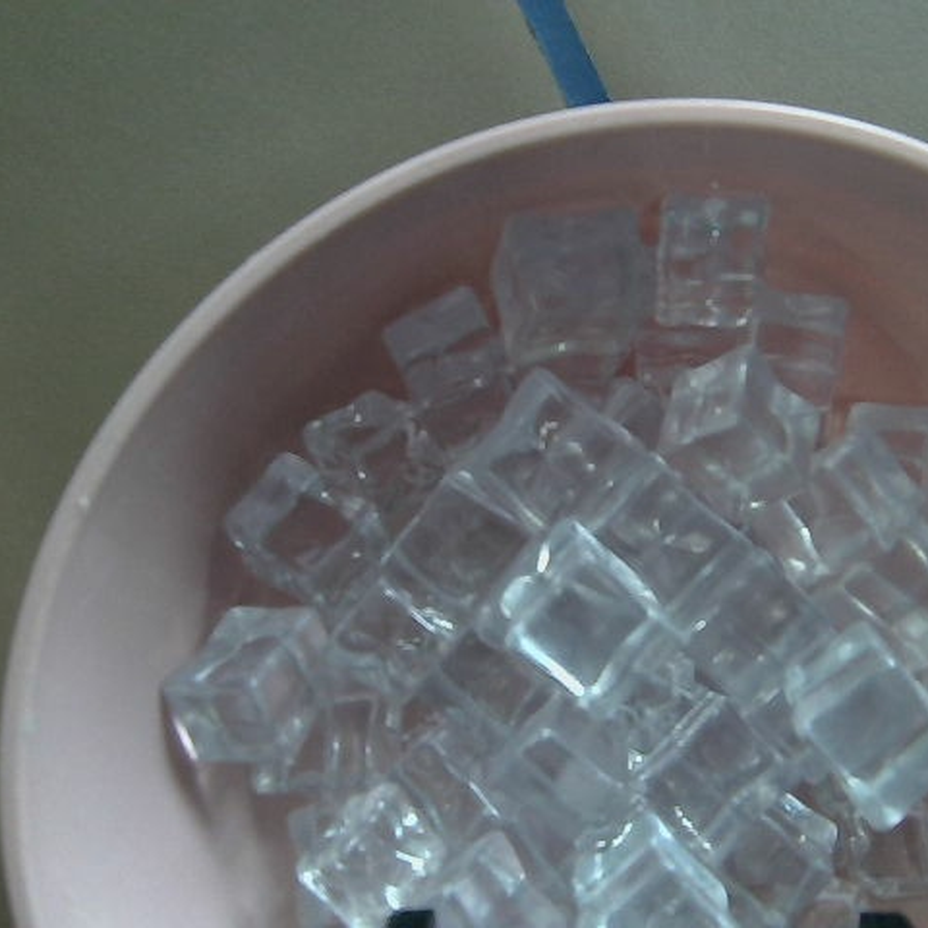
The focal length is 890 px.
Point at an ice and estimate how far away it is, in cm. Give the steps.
Position in the image: (242, 700)
Opposite edges: (163, 684), (318, 684)
Size in the image = 318 - 163 = 155 px
True size ~ 2.7 cm
Depth = focal length * true size / size in the image = 890 * 2.7 / 155 = 15.5 cm
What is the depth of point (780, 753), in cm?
17.3
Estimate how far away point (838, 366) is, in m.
0.182
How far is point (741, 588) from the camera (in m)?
0.169
